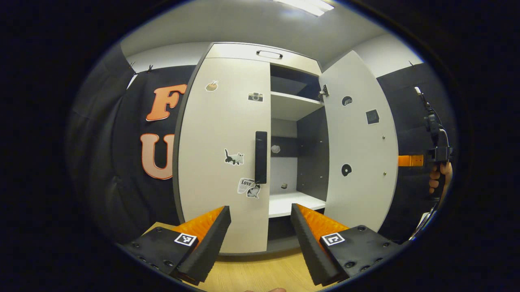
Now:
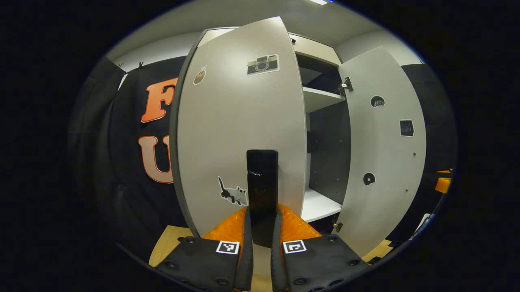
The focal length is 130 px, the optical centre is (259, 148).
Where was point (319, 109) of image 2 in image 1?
[304, 116]
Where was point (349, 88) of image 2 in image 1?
[325, 94]
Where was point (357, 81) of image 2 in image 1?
[332, 86]
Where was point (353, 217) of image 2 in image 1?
[338, 210]
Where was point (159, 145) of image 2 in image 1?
[159, 142]
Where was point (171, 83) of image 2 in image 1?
[176, 89]
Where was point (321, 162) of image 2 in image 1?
[305, 164]
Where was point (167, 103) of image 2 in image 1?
[172, 106]
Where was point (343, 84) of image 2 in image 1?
[322, 91]
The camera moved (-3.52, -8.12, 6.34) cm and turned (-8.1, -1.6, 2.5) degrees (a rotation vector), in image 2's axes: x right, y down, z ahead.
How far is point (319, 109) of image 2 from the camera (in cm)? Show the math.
Match in image 1: (304, 116)
Lens distortion: too large to triangulate
Depth ≈ 53.0 cm
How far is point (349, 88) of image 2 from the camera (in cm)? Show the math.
Match in image 1: (325, 94)
Lens distortion: too large to triangulate
Depth ≈ 31.6 cm
